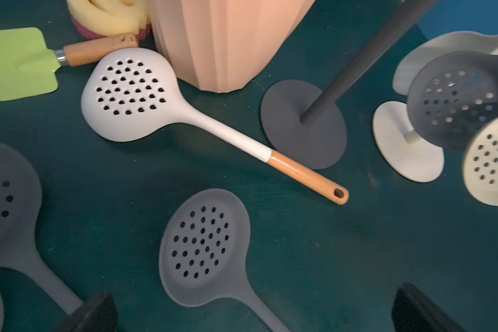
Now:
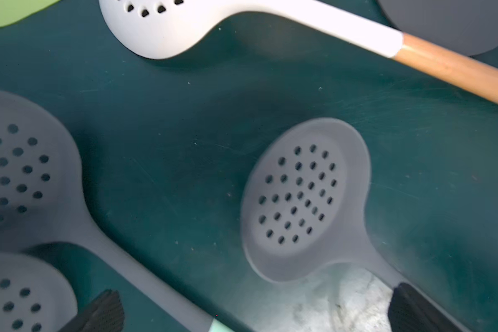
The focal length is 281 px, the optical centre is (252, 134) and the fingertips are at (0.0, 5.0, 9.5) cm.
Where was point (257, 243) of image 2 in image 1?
[169, 272]
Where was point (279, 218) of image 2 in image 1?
[186, 256]
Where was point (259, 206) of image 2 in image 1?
[173, 243]
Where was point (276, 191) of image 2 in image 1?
[186, 234]
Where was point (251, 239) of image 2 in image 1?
[165, 268]
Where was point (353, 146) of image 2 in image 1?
[240, 213]
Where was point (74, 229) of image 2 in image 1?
[17, 258]
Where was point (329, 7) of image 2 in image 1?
[231, 129]
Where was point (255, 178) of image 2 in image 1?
[172, 223]
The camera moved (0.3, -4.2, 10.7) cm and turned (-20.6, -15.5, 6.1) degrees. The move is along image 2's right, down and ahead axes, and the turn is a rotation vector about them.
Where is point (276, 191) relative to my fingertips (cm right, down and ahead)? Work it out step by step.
Match in image 1: (186, 234)
Lens distortion: small, but non-square pixels can throw off triangulation
Depth by eye ≈ 17.2 cm
Right of the camera ≈ 1.4 cm
Down from the camera ≈ 3.2 cm
Offset = (right, down, depth) - fingertips = (1.4, 3.2, 17.2) - (0.0, 5.0, 9.5) = (1.4, -1.8, 7.7) cm
Between the fingers? no
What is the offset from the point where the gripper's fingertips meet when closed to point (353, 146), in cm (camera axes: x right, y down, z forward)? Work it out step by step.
Match in image 1: (240, 213)
Lens distortion: small, but non-square pixels can throw off triangulation
Depth by eye ≈ 18.3 cm
Right of the camera = (x - centre x) * depth / focal length = (353 - 252) * 18.3 / 281 = 6.6 cm
Down from the camera = (y - centre y) * depth / focal length = (146 - 134) * 18.3 / 281 = 0.8 cm
Offset = (right, down, depth) - fingertips = (6.6, 0.8, 18.3) - (0.0, 5.0, 9.5) = (6.6, -4.2, 8.8) cm
Between the fingers? no
